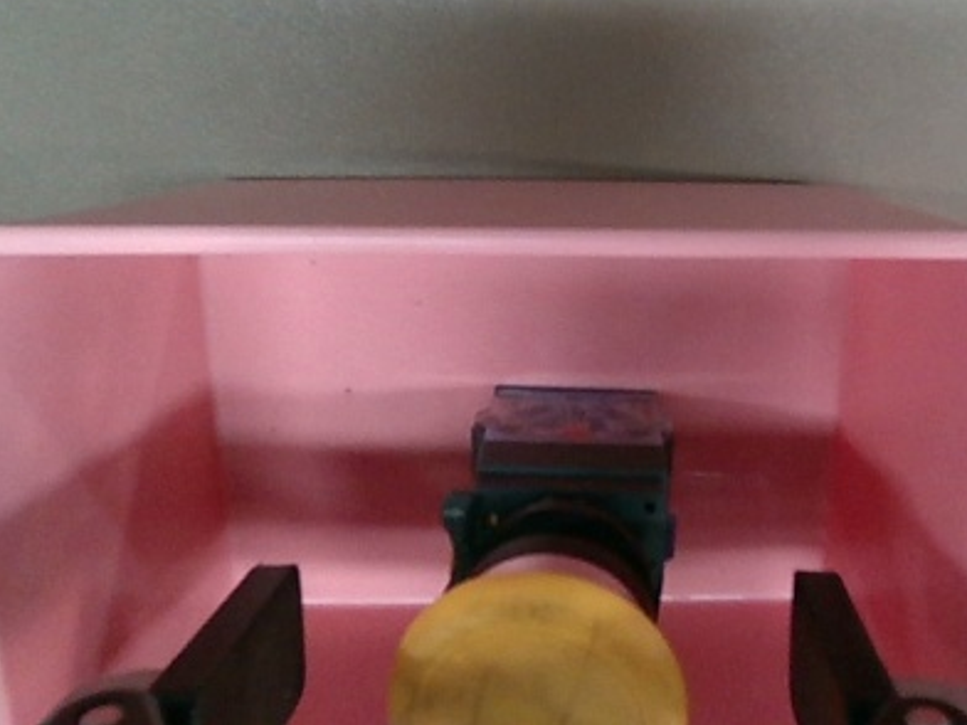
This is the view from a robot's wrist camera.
Should the end effector go left or right so it's aligned with the pink bin at (45, 400)?
left

Give the distance from the end effector fingertips to the yellow button at (539, 711). (Unit: inches)
1.8

What's the camera depth reading for the pink bin at (45, 400)? (Unit: inches)
5.2

